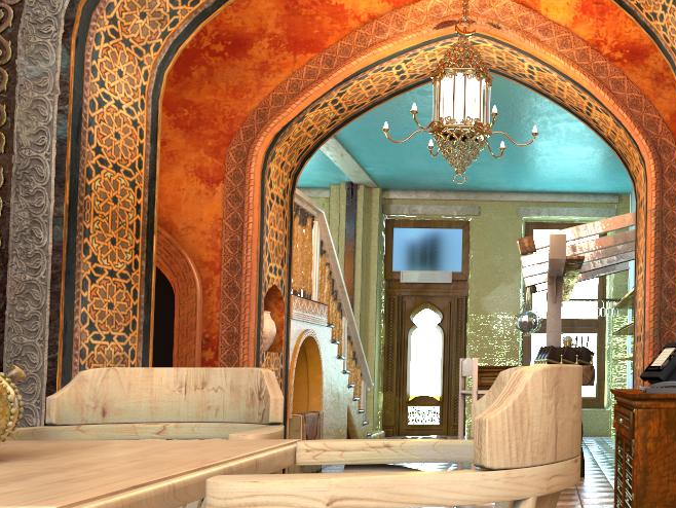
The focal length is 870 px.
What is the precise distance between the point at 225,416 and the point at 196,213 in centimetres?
610

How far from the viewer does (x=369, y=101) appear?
954 cm

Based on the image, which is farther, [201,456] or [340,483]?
[201,456]

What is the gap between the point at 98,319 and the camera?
5838mm

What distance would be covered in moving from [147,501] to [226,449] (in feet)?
1.80

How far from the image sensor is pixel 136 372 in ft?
9.48

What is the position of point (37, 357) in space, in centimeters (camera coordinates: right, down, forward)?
(-151, 57, 532)

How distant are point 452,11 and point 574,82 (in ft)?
4.23

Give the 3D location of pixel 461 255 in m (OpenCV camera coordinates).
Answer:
(2.16, 0.00, 16.20)

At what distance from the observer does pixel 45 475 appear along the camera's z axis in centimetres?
147

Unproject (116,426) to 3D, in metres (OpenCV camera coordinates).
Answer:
(-0.62, 0.51, 2.86)

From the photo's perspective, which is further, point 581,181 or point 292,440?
point 581,181

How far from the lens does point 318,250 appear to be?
11.1 meters

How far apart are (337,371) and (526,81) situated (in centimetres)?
455

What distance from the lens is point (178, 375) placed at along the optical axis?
289 cm

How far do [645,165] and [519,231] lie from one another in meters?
7.88

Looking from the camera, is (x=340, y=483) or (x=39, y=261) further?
(x=39, y=261)

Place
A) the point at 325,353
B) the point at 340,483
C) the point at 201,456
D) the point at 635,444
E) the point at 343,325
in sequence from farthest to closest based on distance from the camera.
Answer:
the point at 343,325 → the point at 325,353 → the point at 635,444 → the point at 201,456 → the point at 340,483

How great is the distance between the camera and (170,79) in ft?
29.6

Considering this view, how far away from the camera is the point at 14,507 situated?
1133mm

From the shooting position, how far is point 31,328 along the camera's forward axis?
17.6 feet

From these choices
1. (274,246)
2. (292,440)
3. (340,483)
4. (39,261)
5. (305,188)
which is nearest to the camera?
(340,483)

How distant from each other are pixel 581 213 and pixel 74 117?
37.5 feet
